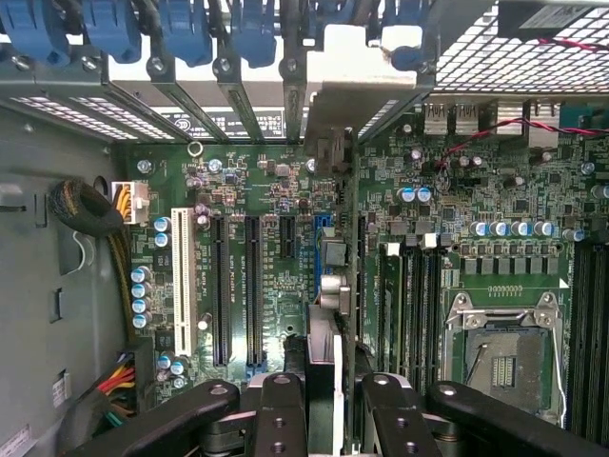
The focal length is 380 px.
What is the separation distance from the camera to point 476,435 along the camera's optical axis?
0.090 m

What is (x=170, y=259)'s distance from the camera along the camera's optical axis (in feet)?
0.721

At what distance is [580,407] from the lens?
23.8 cm

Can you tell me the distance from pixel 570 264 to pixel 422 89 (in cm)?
18.7

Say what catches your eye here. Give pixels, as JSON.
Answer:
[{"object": "gpu", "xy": [353, 76]}]

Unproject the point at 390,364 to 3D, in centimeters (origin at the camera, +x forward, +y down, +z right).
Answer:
(23.1, 8.1, 5.4)

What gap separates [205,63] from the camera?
110 mm

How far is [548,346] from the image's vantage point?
23.6cm

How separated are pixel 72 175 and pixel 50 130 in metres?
0.024

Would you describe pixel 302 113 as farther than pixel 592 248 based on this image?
No

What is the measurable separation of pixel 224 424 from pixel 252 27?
0.103m

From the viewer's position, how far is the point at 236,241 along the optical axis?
225mm

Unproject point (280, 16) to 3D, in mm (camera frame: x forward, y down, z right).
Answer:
(106, -62, -7)

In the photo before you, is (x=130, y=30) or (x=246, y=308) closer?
(x=130, y=30)

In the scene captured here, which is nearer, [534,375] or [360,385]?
[360,385]

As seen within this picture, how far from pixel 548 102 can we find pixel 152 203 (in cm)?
22.7

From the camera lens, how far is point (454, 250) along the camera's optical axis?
230mm

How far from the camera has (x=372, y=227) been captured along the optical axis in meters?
0.227
